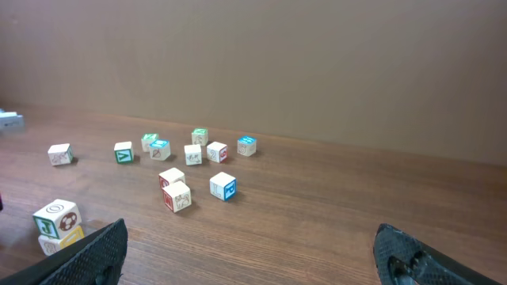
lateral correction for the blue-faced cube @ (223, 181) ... left by 1.8 in
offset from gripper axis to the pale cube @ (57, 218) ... left by 8.4 in and down by 4.7 in
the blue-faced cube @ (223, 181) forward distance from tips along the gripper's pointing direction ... 10.4 in
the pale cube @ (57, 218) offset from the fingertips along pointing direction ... 5.7 in
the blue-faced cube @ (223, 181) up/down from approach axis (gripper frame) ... down by 5.9 in
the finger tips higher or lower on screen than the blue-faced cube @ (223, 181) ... lower
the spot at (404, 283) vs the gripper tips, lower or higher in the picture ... lower
